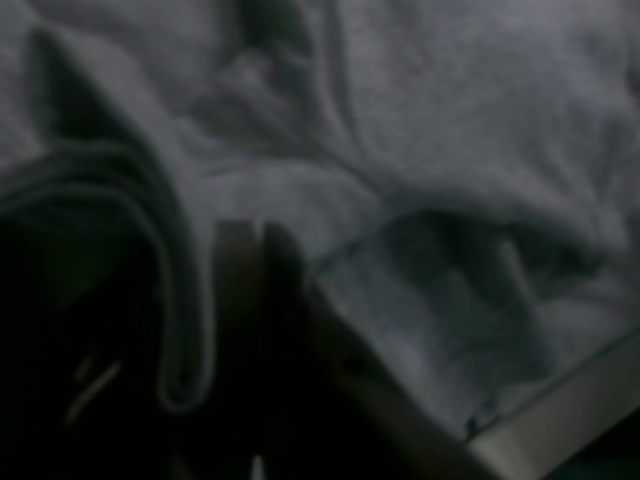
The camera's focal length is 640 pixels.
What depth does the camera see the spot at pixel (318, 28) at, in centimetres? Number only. 19.9
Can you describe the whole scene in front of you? Rumpled gray fabric fills most of the view, with folds and a curled edge hanging down on the left. Below it the scene is very dark, and a pale, straight-edged strip runs along the lower right. The picture is dim and blurry.
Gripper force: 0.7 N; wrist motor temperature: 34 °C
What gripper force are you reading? 0.7 N
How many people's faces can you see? None.
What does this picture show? It shows a dim, blurry close-up of crumpled gray cloth above a dark area.
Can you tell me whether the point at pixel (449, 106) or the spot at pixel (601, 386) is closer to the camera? point at pixel (449, 106)
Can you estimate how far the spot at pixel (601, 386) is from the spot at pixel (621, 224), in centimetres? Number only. 7.0
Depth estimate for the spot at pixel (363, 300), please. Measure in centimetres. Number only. 21.5
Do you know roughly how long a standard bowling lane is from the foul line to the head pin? About 18 meters (60 feet).
